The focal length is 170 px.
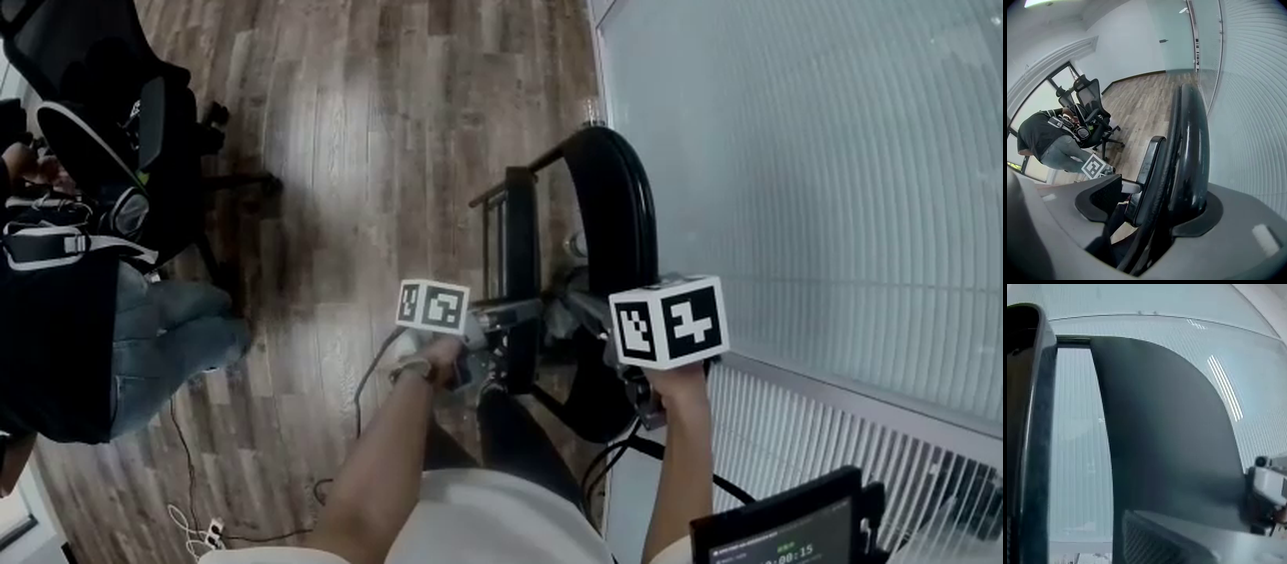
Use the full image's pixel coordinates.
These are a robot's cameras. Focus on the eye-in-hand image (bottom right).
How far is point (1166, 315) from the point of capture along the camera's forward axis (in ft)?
2.85

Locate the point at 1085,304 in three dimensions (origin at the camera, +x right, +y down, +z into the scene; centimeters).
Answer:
(-28.7, -69.5, 79.9)

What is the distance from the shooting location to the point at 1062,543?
0.36 metres

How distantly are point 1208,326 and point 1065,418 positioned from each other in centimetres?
90.8

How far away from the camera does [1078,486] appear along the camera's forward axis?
16.92 inches

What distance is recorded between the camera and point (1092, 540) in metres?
0.38

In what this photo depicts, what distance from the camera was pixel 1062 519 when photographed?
38.3 cm

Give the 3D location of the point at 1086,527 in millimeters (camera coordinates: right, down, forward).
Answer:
(-144, 289, 393)

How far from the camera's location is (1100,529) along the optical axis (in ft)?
1.31

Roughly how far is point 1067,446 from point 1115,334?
56.3 centimetres

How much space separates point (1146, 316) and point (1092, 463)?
78.8cm

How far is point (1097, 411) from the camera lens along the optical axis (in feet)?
1.75

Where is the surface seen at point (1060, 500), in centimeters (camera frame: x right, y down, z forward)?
(-23.2, 22.6, 40.1)

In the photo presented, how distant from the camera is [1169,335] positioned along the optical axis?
792 mm

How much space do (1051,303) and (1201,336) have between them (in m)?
0.87

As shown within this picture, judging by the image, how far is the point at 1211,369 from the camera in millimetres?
754
